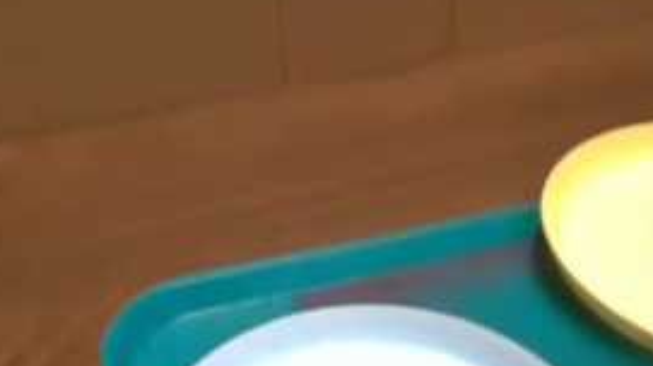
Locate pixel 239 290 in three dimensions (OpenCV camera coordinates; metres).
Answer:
(-0.047, 0.058, 0.415)

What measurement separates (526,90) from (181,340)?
0.354 metres

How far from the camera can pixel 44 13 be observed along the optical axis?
567mm

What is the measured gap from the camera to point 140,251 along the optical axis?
0.467m

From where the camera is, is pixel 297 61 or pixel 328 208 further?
pixel 297 61

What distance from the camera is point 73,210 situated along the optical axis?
19.99 inches

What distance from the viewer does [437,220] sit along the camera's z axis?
47.9 centimetres

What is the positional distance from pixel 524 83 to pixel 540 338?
11.62 inches

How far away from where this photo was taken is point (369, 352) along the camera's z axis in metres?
0.368

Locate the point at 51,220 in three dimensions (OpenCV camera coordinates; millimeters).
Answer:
(-181, 25, 501)

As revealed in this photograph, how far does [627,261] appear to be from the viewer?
16.64 inches

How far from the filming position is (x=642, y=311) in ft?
1.287

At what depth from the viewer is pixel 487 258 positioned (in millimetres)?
439

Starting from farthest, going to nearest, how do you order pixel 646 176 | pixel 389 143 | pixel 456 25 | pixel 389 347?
pixel 456 25 > pixel 389 143 > pixel 646 176 > pixel 389 347

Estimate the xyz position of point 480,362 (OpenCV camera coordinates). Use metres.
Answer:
(0.069, 0.081, 0.357)

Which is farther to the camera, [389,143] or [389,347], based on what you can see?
[389,143]

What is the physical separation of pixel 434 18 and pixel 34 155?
1.117 feet

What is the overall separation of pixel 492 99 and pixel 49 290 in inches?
14.00

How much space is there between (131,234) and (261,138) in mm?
138

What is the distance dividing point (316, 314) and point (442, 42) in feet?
1.195

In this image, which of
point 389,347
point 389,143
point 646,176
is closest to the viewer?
point 389,347

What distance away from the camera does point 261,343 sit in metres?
0.365
